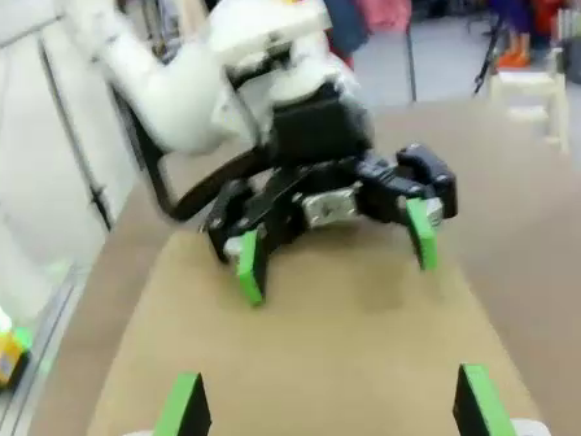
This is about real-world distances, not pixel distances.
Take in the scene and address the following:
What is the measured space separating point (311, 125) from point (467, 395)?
21.8 cm

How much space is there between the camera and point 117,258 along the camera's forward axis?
0.54 meters

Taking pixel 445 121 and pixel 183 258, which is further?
pixel 445 121

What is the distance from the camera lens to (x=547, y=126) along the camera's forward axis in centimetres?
223.4

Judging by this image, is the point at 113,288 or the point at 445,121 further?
the point at 445,121

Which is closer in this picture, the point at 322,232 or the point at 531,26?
the point at 322,232

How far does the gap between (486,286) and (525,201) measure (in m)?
0.15

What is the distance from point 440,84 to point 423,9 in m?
3.26

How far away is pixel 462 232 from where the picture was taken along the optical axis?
435 millimetres

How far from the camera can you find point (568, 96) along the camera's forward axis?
294.3 centimetres

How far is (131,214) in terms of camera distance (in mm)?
630

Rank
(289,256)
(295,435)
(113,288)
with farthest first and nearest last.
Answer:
1. (113,288)
2. (289,256)
3. (295,435)

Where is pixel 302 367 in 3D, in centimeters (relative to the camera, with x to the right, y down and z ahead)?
(0.6, 7.3, 22.3)

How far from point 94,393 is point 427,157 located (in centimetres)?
32.0

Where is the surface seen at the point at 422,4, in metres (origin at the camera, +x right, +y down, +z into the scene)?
(1.834, -3.085, 6.101)

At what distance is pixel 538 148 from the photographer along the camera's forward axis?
552mm

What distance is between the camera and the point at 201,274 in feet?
0.99

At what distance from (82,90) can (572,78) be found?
11.113 feet

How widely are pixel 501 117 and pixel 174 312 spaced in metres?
0.59

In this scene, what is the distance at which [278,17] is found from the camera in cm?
28.7

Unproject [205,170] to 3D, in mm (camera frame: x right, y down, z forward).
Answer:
(-128, -72, 700)

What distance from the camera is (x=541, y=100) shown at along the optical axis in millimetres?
2266

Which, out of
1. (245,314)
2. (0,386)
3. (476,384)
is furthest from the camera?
(0,386)
